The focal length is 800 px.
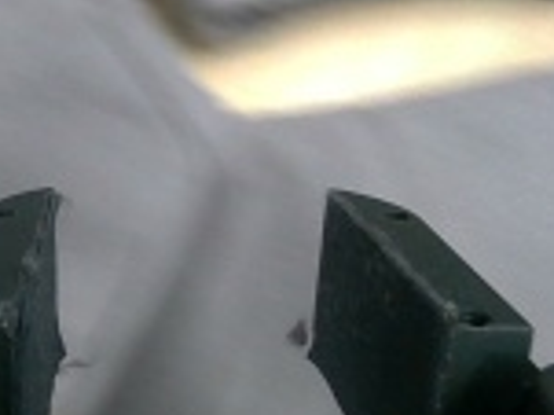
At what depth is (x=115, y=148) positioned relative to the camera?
0.153 metres

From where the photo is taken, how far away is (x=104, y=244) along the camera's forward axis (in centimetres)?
14.5

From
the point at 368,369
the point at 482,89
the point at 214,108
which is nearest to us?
the point at 368,369

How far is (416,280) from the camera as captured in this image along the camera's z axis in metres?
0.084

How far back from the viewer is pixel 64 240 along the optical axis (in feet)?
0.469

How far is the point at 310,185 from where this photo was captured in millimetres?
166

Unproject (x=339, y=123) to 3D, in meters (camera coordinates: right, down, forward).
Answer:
(0.012, -0.018, 0.174)

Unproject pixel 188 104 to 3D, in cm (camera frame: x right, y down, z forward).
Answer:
(-1.8, -2.1, 16.2)

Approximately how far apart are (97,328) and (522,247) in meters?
0.095

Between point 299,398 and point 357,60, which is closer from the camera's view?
point 299,398

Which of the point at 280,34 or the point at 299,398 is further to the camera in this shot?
the point at 280,34

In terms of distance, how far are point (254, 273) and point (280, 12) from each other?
0.061 meters

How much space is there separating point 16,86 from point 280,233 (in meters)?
0.060

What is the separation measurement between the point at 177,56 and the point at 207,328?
5.7 centimetres

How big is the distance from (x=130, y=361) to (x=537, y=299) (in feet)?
0.298

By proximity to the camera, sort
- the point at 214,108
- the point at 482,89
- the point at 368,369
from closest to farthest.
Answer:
the point at 368,369, the point at 214,108, the point at 482,89

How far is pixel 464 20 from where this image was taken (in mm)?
195

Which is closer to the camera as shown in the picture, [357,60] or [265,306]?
[265,306]

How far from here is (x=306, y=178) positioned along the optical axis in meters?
0.167

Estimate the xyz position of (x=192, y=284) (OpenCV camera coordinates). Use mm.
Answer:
(-16, 14, 149)

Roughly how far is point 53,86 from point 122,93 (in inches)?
0.55

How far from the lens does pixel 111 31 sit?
0.162 metres

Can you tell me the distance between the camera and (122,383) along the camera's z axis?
0.444ft
